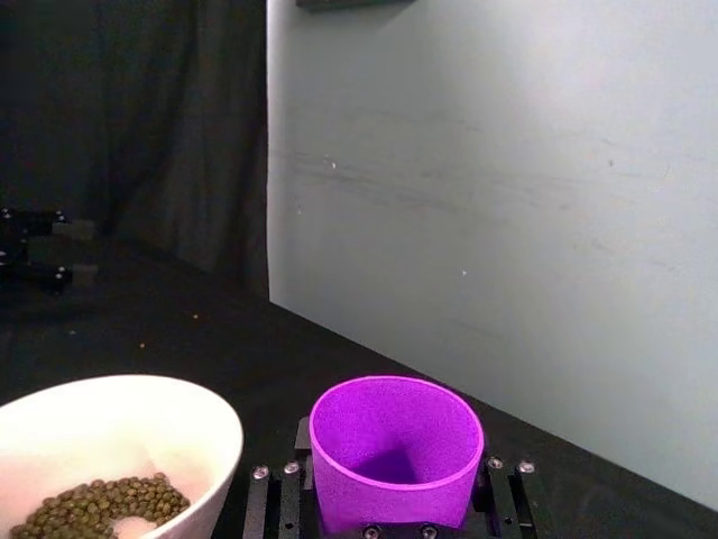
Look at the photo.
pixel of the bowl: (167,422)
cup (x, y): (395,453)
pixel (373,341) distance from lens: 90.9 cm
